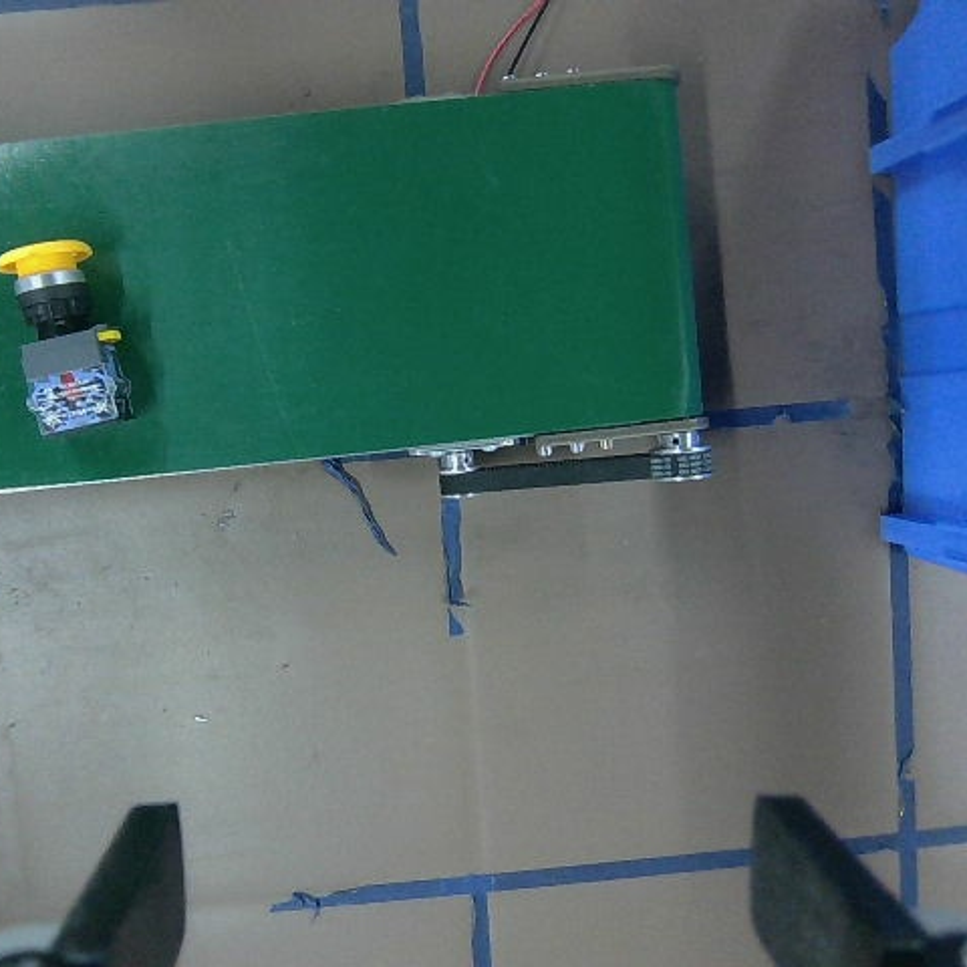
the yellow cap near <47, 256> horizontal side vs hand - Left
end effector to the yellow cap near <47, 256> axial - 25.0 centimeters
